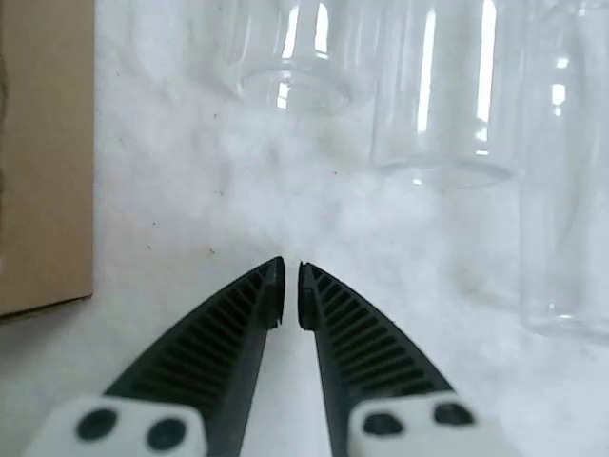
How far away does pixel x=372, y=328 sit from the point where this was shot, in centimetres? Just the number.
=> 10.4
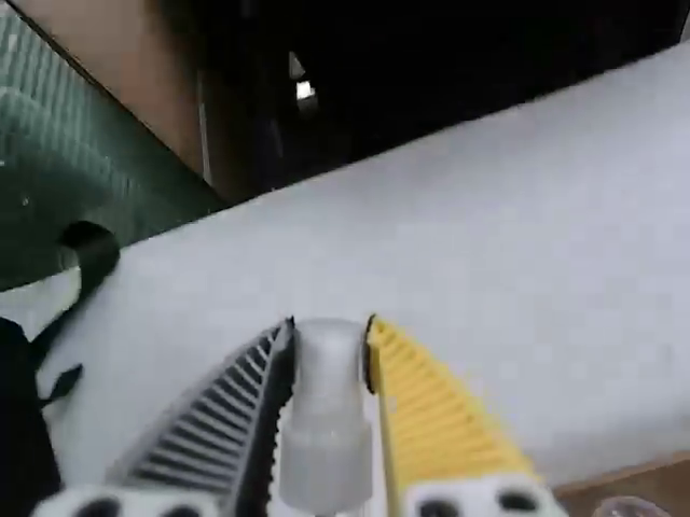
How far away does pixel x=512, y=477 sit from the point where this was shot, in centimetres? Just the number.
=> 7.7
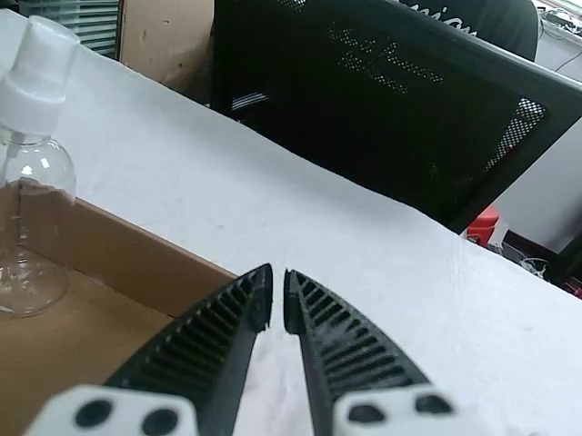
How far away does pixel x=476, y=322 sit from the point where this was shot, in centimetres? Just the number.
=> 32.3
